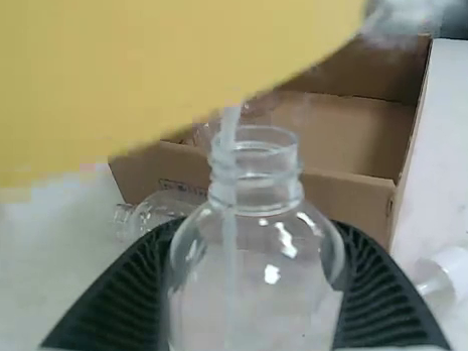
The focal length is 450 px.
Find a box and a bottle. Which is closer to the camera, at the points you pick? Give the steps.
Box: at (351, 109), depth: about 32.4 cm
Bottle: at (247, 296), depth: about 10.5 cm
Compare the depths: 10.5 < 32.4
Closer to the camera: bottle
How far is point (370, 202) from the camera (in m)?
0.194
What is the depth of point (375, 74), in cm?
32.2
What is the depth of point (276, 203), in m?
0.106
